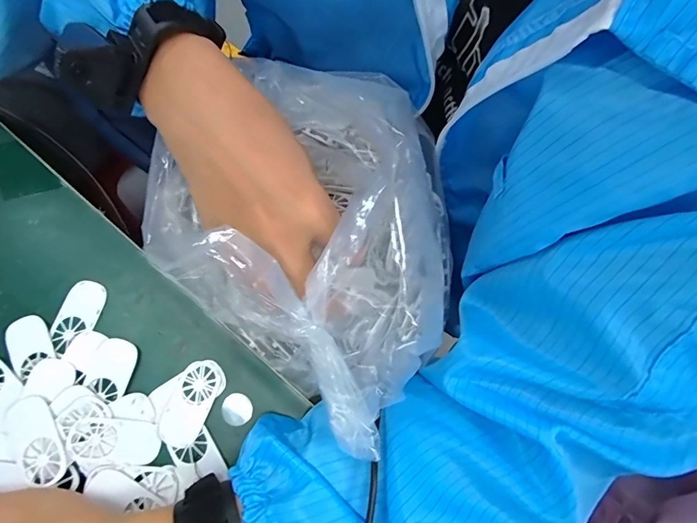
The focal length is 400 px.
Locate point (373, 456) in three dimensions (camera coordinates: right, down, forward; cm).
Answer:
(1.2, 10.2, 21.4)

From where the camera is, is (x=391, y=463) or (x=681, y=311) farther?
(x=391, y=463)

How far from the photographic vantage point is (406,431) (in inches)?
9.43

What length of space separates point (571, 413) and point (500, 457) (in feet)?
0.160

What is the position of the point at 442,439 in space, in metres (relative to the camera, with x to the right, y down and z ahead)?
(0.052, 0.101, 0.238)

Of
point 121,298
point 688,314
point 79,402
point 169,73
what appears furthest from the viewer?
point 121,298

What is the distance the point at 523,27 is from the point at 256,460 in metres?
0.273

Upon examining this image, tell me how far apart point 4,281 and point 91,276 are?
0.218 ft

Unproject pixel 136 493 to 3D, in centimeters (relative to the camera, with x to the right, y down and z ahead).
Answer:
(-14.1, 15.4, 25.3)

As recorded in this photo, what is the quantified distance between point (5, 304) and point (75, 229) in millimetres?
75

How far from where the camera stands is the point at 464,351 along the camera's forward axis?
24.8cm

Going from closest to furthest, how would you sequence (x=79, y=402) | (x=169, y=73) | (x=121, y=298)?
(x=169, y=73), (x=79, y=402), (x=121, y=298)

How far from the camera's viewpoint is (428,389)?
264 mm

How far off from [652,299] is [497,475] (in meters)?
0.118

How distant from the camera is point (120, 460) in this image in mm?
257

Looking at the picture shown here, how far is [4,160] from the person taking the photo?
313mm

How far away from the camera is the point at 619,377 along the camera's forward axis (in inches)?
8.30

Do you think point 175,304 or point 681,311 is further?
point 175,304

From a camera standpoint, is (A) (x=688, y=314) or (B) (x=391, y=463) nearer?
(A) (x=688, y=314)

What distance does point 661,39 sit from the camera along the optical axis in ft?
0.546

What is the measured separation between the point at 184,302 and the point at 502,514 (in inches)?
9.69

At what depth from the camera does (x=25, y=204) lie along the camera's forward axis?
302mm

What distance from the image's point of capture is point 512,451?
243mm
